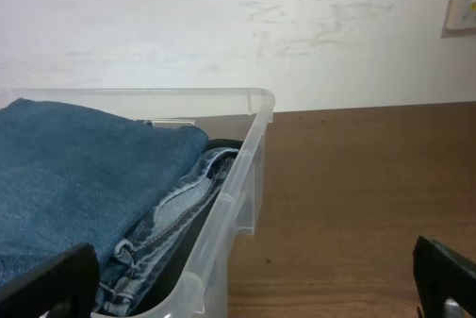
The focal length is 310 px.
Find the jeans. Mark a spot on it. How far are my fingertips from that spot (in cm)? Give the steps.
Where the fingertips would meet: pixel (242, 259), depth ~ 9.5 cm
Jeans: pixel (146, 247), depth ~ 20.5 cm
Forward = object depth - fingertip depth = 20.5 - 9.5 = 11.0 cm
Right of the fingertips ~ -6.5 cm
Down from the fingertips ~ 3.3 cm
Straight-line distance = sqrt(forward**2 + right**2 + down**2) = sqrt(11.0**2 + (-6.5)**2 + 3.3**2) = 13.2 cm
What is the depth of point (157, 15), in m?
0.543
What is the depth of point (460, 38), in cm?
53.5
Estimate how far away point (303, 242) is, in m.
0.326
